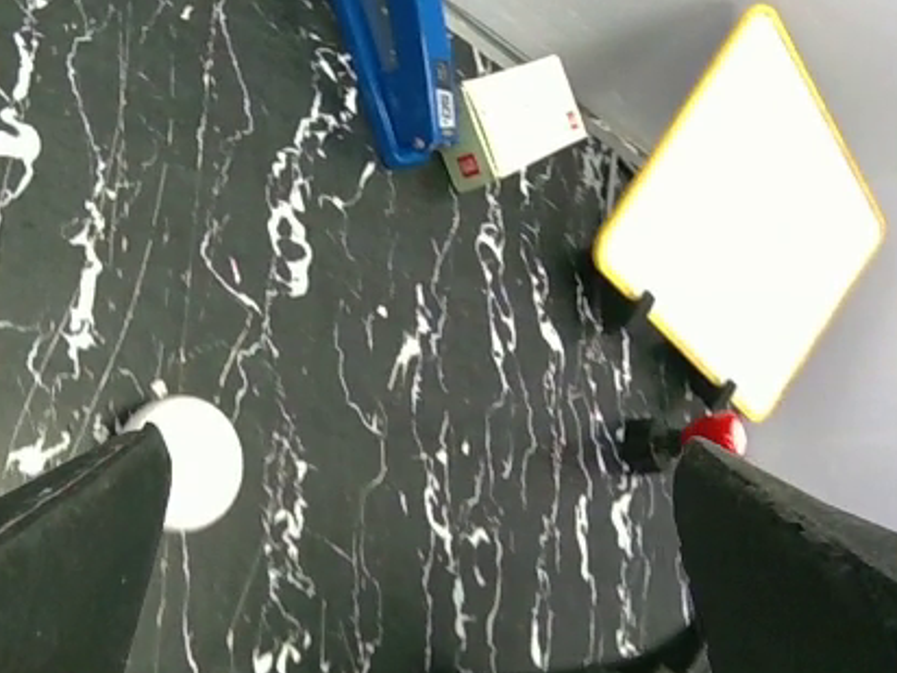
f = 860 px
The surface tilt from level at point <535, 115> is 3°.
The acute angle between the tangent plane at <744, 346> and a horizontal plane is 33°.
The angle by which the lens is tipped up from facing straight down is 53°.
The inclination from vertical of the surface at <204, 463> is 88°.
